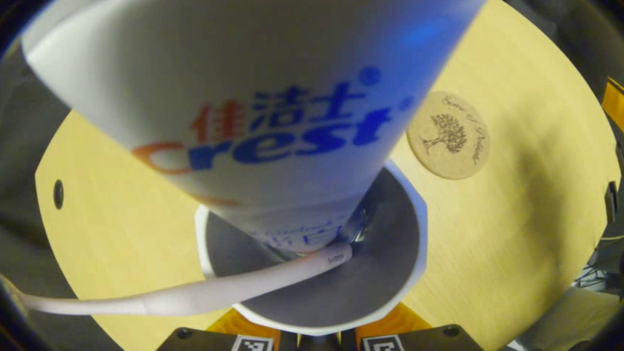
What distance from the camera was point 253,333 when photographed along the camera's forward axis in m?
0.073

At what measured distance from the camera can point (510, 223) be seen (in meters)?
0.167

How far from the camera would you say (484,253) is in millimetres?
166

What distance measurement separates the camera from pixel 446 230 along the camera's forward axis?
17.4 cm

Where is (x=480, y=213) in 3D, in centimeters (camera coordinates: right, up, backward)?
(15.8, -4.1, -17.2)

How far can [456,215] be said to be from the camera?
0.175 meters

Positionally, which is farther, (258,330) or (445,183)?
(445,183)

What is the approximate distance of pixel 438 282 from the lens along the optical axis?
0.167 m

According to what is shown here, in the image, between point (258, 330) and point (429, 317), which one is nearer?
point (258, 330)

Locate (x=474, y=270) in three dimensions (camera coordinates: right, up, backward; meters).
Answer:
(0.157, -0.105, -0.165)

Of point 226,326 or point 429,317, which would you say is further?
point 429,317

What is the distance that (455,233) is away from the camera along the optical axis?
6.78 inches

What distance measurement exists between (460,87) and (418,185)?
0.449 ft

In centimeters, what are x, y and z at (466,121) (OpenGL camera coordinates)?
(15.1, 6.0, -18.4)

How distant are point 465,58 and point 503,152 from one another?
5.49 inches

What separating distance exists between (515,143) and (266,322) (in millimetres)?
286

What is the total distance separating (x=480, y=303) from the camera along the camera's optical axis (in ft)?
0.518

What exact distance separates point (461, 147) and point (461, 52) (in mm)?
155

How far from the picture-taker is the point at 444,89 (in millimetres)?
194

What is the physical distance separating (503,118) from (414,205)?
0.702 feet

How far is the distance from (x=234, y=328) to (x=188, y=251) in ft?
0.662
